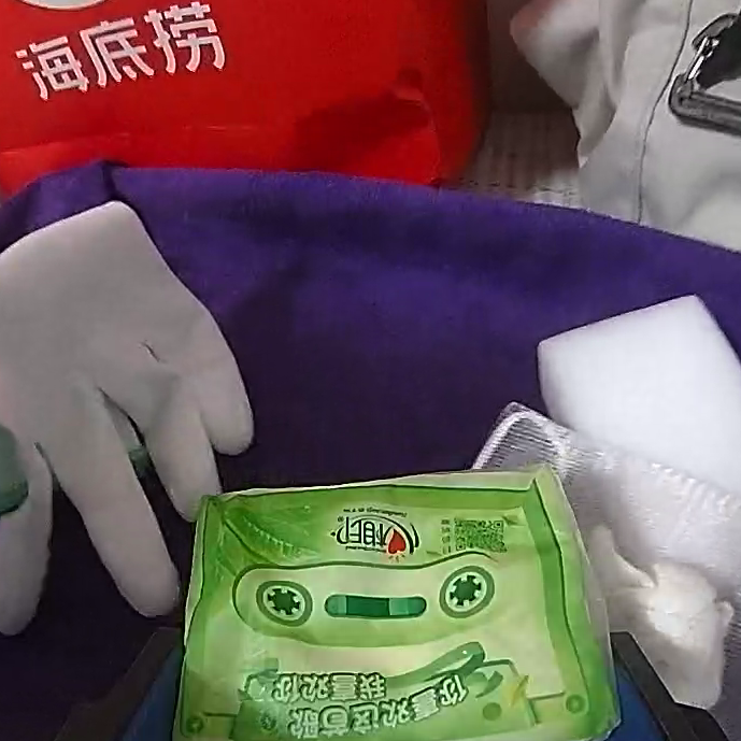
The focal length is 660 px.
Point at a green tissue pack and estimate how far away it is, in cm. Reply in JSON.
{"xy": [390, 630], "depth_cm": 10.7}
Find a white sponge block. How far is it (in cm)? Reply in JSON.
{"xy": [638, 373], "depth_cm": 15.9}
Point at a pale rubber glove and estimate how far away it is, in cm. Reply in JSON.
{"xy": [56, 394], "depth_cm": 17.4}
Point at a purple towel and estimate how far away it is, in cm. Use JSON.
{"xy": [380, 298], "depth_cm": 22.0}
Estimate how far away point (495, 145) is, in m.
0.27
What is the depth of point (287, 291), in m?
0.23
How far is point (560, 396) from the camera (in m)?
0.16
